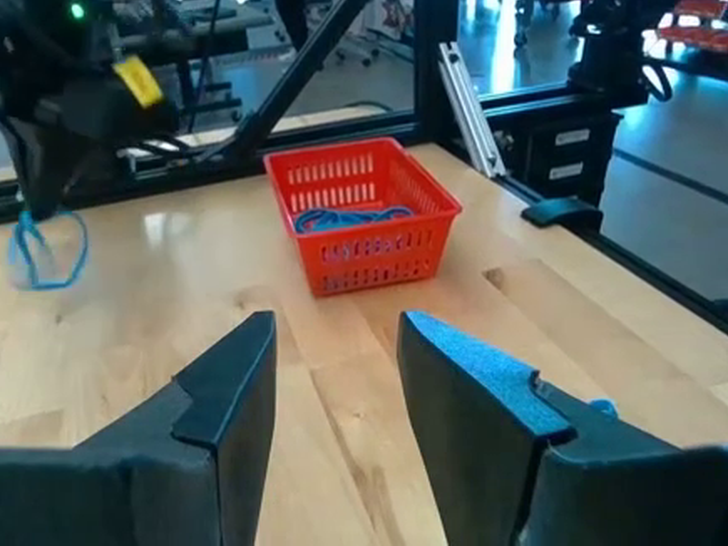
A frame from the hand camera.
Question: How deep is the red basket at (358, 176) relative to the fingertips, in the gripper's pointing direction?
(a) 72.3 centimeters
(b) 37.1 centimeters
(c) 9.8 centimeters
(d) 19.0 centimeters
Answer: (b) 37.1 centimeters

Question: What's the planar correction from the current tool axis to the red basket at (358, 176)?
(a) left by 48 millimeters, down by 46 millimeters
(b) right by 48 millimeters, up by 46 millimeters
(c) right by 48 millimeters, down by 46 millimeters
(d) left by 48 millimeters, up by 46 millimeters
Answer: (c) right by 48 millimeters, down by 46 millimeters

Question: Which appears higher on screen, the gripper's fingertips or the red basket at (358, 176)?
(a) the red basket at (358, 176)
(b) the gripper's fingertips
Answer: (a) the red basket at (358, 176)

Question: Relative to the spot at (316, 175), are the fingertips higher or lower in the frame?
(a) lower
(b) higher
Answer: (a) lower

